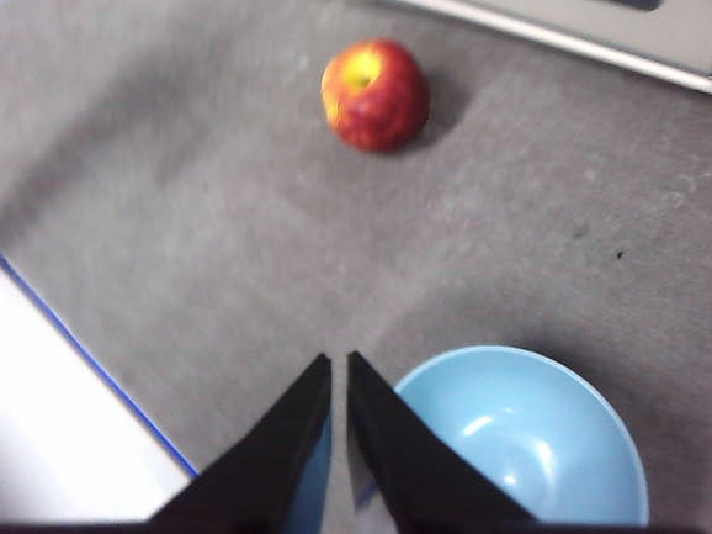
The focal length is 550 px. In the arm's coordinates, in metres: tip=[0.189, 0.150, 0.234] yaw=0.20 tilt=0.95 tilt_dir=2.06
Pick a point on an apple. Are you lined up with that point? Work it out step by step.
Apple: at (373, 86)
Spot straight below the gripper: (485, 482)
Offset right in the picture ≈ -0.030 m
Offset up in the picture ≈ 0.223 m
Picture right, in the arm's axes = (cos(yaw), sin(yaw)) = (cos(0.20), sin(0.20)) = (0.980, 0.199)
Picture up, in the arm's axes = (-sin(yaw), cos(yaw)) = (-0.199, 0.980)
Move = offset right × picture right + offset up × picture up = -0.030 × (0.980, 0.199) + 0.223 × (-0.199, 0.980) = (-0.074, 0.213) m
Goal = tip + move = (0.189, 0.150) + (-0.074, 0.213) = (0.115, 0.363) m
Length of the move = √((-0.074)² + 0.213²) = 0.225 m
Lined up (within 0.02 m)? 0.225 ≥ 0.02, so no
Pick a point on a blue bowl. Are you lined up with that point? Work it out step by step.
Blue bowl: at (521, 417)
Spot straight below the gripper: (485, 482)
Offset right in the picture ≈ 0.024 m
Offset up in the picture ≈ 0.030 m
Picture right, in the arm's axes = (cos(yaw), sin(yaw)) = (cos(0.20), sin(0.20)) = (0.980, 0.199)
Picture up, in the arm's axes = (-sin(yaw), cos(yaw)) = (-0.199, 0.980)
Move = offset right × picture right + offset up × picture up = 0.024 × (0.980, 0.199) + 0.030 × (-0.199, 0.980) = (0.018, 0.034) m
Goal = tip + move = (0.189, 0.150) + (0.018, 0.034) = (0.207, 0.184) m
Length of the move = √(0.018² + 0.034²) = 0.038 m
Lined up (within 0.02 m)? 0.038 ≥ 0.02, so no
